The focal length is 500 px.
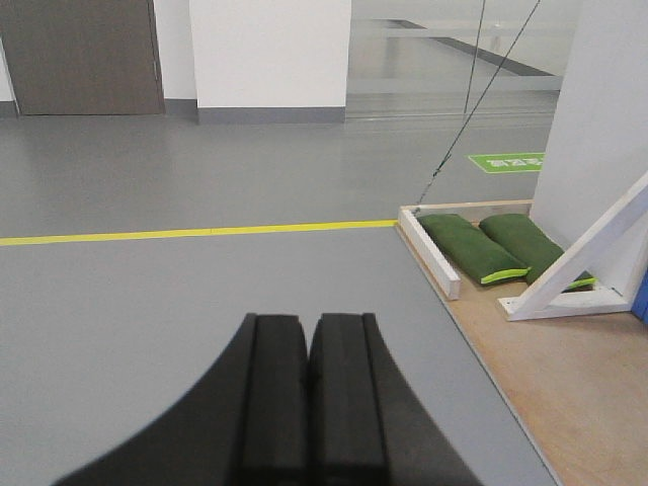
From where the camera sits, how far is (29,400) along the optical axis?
1231mm

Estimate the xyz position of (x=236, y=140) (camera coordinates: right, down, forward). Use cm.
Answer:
(-44.7, -48.2, 296.8)

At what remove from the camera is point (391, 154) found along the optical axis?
2.79 meters

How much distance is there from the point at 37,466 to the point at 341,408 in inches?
48.96

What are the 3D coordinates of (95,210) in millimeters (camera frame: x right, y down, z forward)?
(-923, -49, 2152)

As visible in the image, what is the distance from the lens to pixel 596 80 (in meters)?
1.61

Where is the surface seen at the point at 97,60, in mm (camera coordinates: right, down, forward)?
(-1367, -1031, 3220)

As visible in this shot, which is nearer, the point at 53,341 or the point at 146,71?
the point at 53,341

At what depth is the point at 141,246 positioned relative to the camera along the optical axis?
188.8 cm

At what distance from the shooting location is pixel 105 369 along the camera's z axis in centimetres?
132.7

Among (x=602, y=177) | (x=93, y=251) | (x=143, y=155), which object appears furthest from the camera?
(x=143, y=155)

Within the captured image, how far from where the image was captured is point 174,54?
3.24 metres

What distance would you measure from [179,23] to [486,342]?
8.862 ft

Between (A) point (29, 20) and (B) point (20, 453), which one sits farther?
(A) point (29, 20)

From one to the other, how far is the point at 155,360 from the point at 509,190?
1.79m

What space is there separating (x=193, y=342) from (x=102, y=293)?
415 mm

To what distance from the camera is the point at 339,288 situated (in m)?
1.66

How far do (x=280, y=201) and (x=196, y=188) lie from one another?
16.65 inches

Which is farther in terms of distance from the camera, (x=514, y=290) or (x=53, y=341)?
(x=514, y=290)

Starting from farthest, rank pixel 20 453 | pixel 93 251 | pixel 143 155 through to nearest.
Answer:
pixel 143 155, pixel 93 251, pixel 20 453

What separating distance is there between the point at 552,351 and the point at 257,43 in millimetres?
2408

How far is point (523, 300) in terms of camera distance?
4.827 feet

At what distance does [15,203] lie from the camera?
2.21 meters
